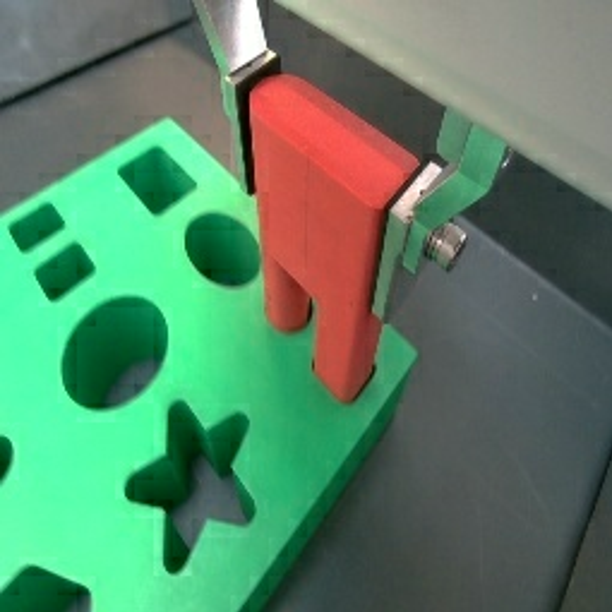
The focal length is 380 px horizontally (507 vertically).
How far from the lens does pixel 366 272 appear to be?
0.12 meters

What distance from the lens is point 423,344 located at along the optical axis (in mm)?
256

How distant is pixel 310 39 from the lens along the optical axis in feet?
1.14

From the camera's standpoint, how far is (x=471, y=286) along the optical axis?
0.925ft

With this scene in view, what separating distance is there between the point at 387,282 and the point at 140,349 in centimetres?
17.2

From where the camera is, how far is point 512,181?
280 mm

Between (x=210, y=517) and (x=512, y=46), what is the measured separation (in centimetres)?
19.5

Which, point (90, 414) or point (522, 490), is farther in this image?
point (522, 490)

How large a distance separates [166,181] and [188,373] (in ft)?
0.48

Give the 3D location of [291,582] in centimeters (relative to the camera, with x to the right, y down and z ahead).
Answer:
(-0.7, 10.3, 18.4)

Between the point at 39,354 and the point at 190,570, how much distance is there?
11.4 cm

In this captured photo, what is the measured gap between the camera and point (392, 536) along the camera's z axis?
19.7 centimetres

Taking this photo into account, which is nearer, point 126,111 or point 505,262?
point 505,262

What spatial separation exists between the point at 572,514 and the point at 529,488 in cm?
2.3

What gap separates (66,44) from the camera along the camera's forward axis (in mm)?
397

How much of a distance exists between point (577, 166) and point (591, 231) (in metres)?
0.24

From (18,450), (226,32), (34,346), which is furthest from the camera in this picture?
(34,346)

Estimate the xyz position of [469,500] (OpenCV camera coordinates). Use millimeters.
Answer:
(91, 81, 208)

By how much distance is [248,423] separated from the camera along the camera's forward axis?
174mm

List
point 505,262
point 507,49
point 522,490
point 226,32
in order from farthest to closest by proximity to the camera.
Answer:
point 505,262
point 522,490
point 226,32
point 507,49

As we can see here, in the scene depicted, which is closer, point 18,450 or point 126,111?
point 18,450

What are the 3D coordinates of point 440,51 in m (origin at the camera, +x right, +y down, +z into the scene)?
(0.026, -0.036, 0.071)

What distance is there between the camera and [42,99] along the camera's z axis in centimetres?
37.7
